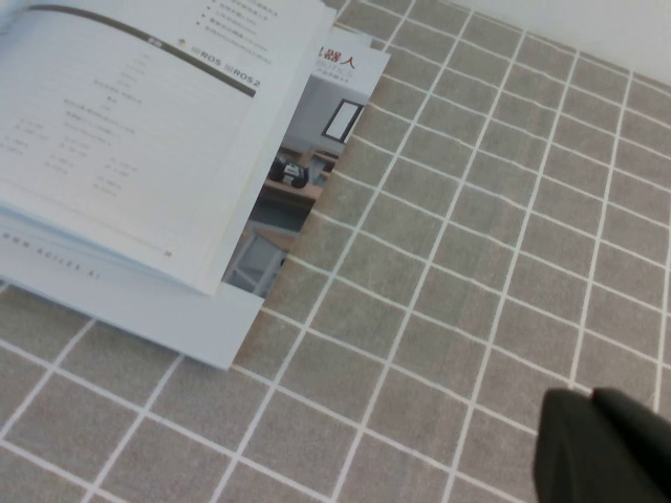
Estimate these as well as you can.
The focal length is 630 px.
depth reading for the surface at (634, 352) (centimetres): 37
sensor-to-book located at (127, 137) distance (centimetres): 34
camera-nearest of the white sheet located at (158, 315) and the surface at (521, 235): white sheet located at (158, 315)
the surface at (223, 188) z-depth (centimetres): 35
measured depth of the surface at (327, 469) (centimetres): 30
the surface at (328, 269) depth estimate (centimetres): 36
the surface at (411, 278) z-depth (centimetres): 37
